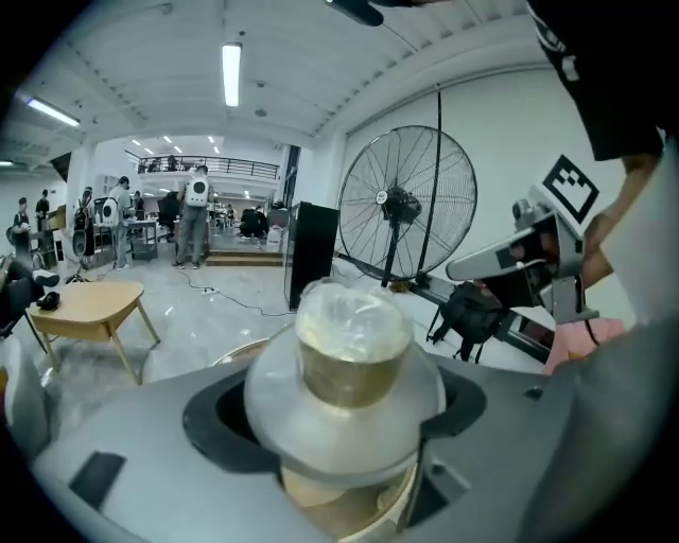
Point <333, 267> — depth? (Unit: millimeters) Digits only.
2434
how far point <333, 267> from point <296, 227>
(Unit: millimeters) Digits only.
1144
how far between point <296, 285> and point <480, 265>
(Unit: millimeters) Digits only.
1533
farther from camera: point <480, 265> than point <296, 285>? (yes/no)
No.
please estimate depth for point <458, 337>
(Unit: millimeters) Digits only.
888
Which lies at the greater depth: point <296, 227> or point <451, 353>?
point <296, 227>
Tell me the distance from the viewpoint to point <210, 350>. (Unit: millimeters) Digits only.
895
